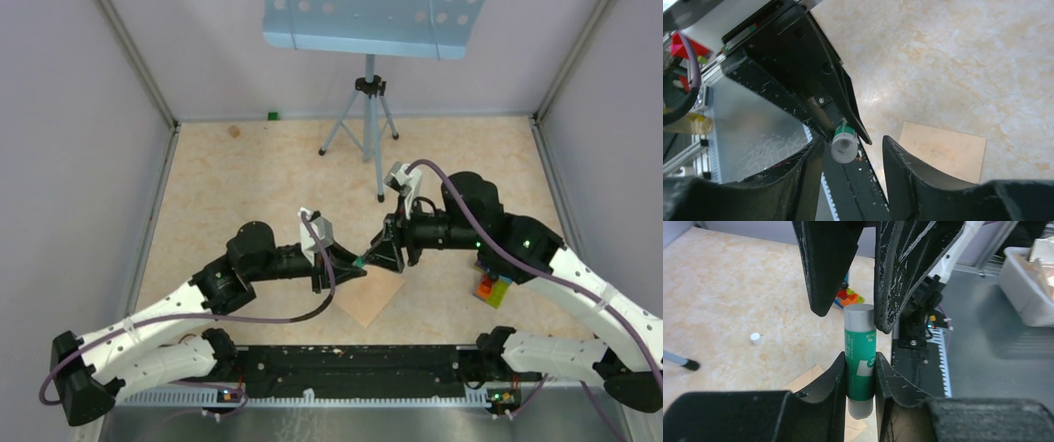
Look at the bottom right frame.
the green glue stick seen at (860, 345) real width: 1.8 cm
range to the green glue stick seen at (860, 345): 11.4 cm
